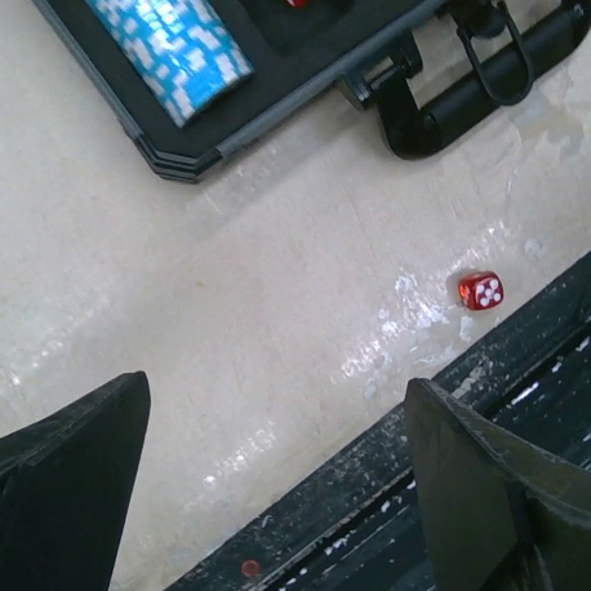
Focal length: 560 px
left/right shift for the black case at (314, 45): right by 1.1 centimetres
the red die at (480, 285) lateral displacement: right by 10.0 centimetres
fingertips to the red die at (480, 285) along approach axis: 11.8 centimetres
